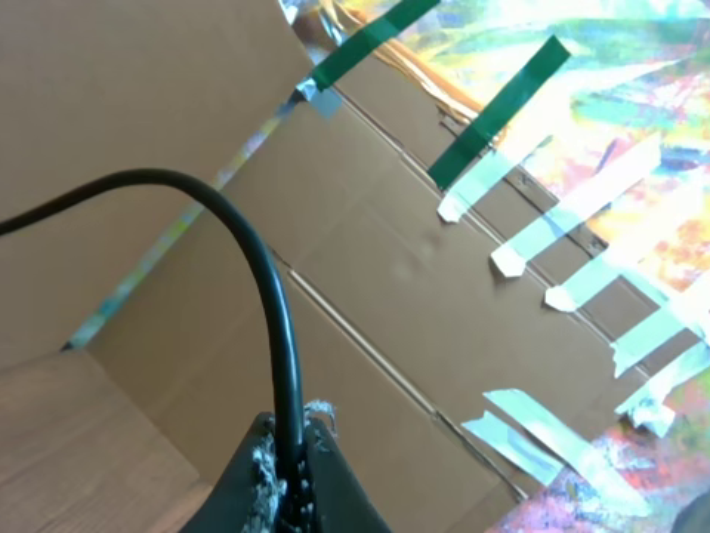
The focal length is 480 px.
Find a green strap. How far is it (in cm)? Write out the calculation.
Pixel: (522, 86)
Endpoints: (435, 180), (561, 45)
Span in the image = √((561 - 435)² + (180 - 45)²) = 185 px
Actual span ≈ 31.7 cm
Distance = focal length × actual span / span in the image = 480 × 31.7 / 185 = 82.2 cm
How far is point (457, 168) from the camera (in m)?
0.883
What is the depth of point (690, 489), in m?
0.832
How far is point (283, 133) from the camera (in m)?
0.943
